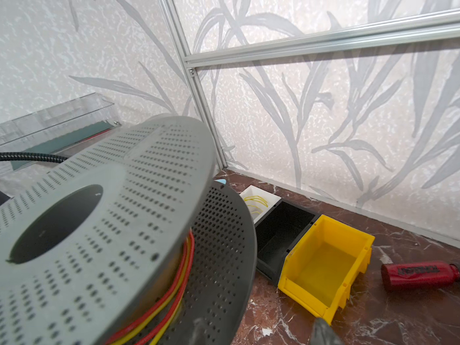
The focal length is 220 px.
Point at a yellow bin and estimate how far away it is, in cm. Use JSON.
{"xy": [326, 261], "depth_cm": 51.5}
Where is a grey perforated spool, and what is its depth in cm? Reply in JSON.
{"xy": [31, 314], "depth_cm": 8.0}
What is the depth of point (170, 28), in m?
0.72
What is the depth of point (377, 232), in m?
0.55
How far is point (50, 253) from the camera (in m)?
0.10
